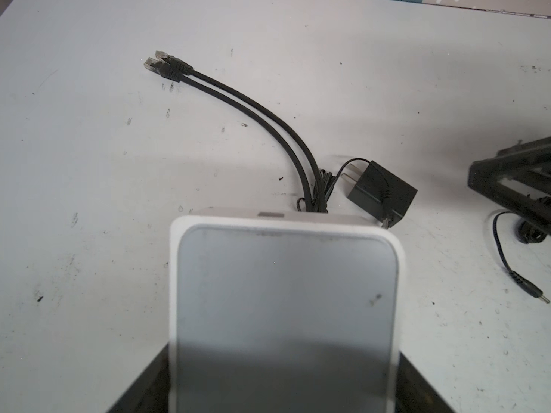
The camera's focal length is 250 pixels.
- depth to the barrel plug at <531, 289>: 21.8 cm
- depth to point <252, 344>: 7.4 cm
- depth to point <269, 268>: 7.4 cm
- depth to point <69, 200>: 22.9 cm
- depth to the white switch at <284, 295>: 7.4 cm
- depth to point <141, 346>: 18.9 cm
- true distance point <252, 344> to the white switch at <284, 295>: 1.7 cm
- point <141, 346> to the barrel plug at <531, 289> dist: 32.5 cm
